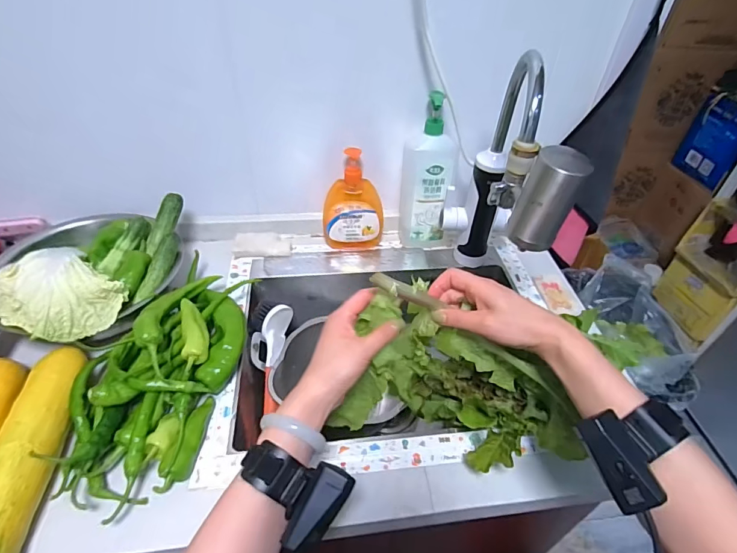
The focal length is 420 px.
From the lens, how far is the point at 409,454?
0.52 meters

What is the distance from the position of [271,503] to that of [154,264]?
42.2cm

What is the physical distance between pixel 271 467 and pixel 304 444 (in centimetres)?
4.1

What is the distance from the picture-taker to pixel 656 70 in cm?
123.0

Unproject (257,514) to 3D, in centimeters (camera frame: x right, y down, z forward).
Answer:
(-9.0, 19.3, 34.5)

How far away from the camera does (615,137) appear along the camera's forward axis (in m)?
0.70

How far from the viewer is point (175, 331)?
576 millimetres

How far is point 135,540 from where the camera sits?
45.8cm

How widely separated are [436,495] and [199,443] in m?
0.28

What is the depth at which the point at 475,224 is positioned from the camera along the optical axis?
711mm

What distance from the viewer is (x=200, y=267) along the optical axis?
75.4 cm

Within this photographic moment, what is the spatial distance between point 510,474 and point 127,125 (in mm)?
927

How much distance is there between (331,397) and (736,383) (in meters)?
1.48

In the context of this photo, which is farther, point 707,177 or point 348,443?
point 707,177

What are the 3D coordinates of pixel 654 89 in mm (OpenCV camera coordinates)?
(866, -566, 1262)

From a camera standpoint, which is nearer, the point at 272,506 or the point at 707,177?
the point at 272,506

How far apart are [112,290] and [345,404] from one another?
0.34 m

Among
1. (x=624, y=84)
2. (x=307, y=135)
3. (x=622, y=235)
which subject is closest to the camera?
(x=624, y=84)

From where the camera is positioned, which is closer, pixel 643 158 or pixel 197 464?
pixel 197 464

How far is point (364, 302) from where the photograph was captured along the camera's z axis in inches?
18.03

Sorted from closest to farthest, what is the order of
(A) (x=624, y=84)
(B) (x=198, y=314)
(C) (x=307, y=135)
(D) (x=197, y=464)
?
(D) (x=197, y=464) → (B) (x=198, y=314) → (A) (x=624, y=84) → (C) (x=307, y=135)

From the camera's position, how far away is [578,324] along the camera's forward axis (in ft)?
1.81

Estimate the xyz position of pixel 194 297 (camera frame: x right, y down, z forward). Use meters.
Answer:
(-0.267, 0.032, 0.662)
